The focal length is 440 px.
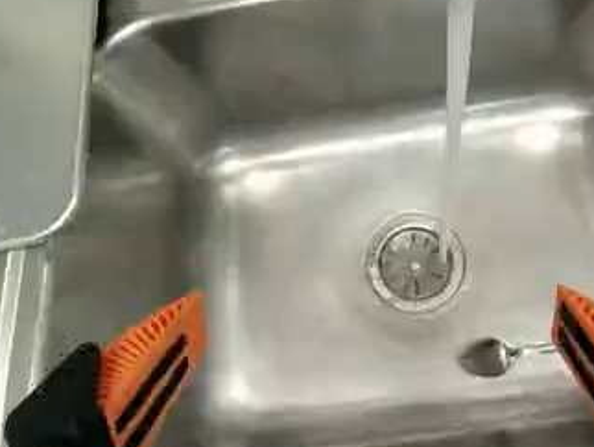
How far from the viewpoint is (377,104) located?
0.493 metres

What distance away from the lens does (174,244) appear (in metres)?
0.469

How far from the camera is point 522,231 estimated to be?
46.8cm

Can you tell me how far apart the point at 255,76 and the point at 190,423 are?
1.140ft

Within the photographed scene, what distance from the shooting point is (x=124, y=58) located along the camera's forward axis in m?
0.414

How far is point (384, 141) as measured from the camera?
1.711ft

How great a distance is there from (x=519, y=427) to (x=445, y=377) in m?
0.082

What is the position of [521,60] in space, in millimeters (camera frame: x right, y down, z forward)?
(240, -176, 431)

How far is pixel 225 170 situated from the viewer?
1.824ft

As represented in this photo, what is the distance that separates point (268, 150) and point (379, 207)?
0.499ft

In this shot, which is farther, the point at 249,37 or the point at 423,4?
the point at 249,37

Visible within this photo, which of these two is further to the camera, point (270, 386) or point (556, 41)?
point (270, 386)

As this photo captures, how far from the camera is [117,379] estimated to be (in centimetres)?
14.0

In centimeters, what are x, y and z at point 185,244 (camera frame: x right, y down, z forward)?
(-11.4, 2.1, 49.3)

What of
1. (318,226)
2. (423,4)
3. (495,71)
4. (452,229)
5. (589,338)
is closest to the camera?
(589,338)

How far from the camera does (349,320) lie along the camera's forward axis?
1.631 ft

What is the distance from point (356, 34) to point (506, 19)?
0.479ft
